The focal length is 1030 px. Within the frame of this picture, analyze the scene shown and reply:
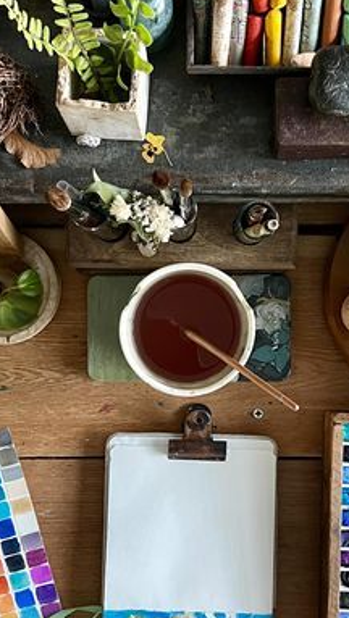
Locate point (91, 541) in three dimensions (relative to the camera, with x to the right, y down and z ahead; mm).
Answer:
(-87, 245, 1073)

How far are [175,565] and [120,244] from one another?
1.10 ft

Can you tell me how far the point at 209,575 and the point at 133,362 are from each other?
241mm

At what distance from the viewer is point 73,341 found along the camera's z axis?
3.57ft

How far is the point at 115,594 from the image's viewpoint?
3.44ft

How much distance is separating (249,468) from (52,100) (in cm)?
42

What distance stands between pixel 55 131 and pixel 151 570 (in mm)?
452

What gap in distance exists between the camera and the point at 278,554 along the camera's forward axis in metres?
1.06

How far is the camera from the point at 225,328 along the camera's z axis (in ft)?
3.34

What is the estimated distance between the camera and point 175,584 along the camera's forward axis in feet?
3.44

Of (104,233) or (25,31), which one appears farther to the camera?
(104,233)

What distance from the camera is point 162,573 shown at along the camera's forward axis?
1049 mm

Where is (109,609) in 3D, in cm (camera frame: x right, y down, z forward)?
(-7, 31, 104)

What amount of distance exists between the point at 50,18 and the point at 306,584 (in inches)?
24.4

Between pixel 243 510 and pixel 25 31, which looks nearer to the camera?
pixel 25 31

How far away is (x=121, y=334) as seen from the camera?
992mm

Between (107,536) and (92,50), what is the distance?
0.49 meters

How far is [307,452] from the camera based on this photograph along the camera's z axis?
1.06 meters

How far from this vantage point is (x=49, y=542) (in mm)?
1072

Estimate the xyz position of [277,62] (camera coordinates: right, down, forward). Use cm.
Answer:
(9, -22, 93)
